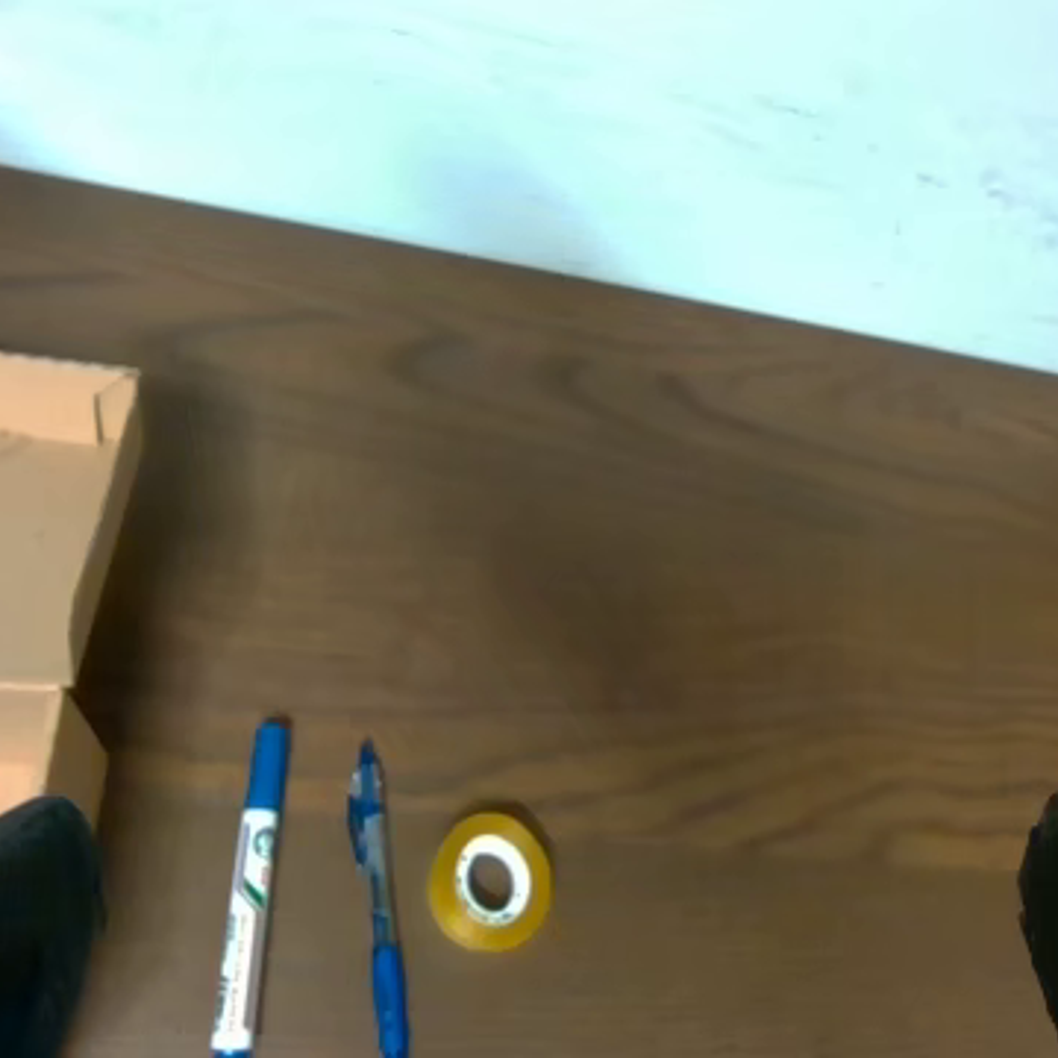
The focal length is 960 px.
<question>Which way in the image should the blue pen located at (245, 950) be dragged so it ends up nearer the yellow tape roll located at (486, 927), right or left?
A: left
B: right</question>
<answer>B: right</answer>
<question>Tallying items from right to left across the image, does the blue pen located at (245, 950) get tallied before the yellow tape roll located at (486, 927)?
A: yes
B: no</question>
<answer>B: no</answer>
